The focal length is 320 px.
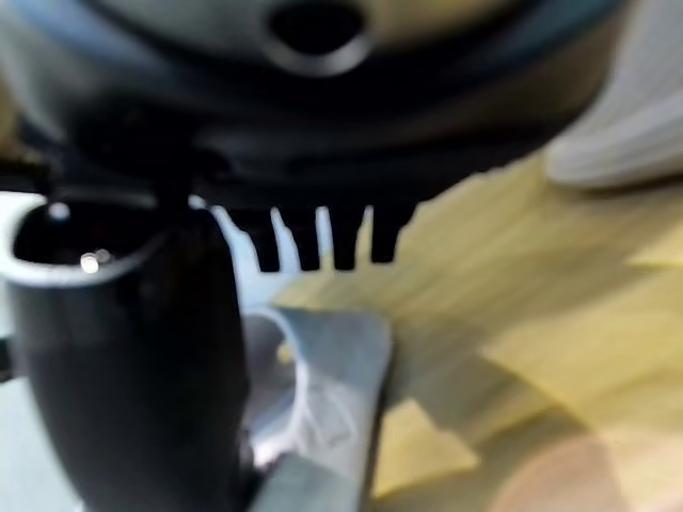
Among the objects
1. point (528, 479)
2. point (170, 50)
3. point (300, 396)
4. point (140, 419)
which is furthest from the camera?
point (300, 396)

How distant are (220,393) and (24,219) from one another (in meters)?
0.053

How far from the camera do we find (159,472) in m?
0.074

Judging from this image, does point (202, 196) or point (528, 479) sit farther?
point (528, 479)

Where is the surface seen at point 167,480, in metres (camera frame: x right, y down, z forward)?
(-0.041, 0.050, 0.076)

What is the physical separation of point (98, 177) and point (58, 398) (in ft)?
0.142

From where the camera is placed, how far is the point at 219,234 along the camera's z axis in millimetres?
71

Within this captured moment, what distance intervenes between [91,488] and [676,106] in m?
0.205

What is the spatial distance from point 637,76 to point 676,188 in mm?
51

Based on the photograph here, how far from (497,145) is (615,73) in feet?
0.471

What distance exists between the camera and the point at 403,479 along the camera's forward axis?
0.388ft

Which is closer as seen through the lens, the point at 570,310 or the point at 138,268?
the point at 138,268

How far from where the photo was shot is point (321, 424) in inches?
4.49

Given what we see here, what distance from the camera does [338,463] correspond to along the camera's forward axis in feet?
0.365

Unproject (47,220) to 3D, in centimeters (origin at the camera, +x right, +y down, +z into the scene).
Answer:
(-5.8, -0.9, 6.3)

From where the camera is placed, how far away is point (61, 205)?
6.3 cm

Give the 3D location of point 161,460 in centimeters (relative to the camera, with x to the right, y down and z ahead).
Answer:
(-4.1, 4.4, 7.3)

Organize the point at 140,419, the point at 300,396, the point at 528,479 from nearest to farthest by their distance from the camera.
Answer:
the point at 140,419 → the point at 528,479 → the point at 300,396

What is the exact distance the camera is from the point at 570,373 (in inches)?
4.18

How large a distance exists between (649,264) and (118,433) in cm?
16.1

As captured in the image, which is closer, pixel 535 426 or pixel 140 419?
pixel 140 419

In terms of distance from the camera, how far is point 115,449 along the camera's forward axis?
0.223ft

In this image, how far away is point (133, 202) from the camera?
0.062 meters
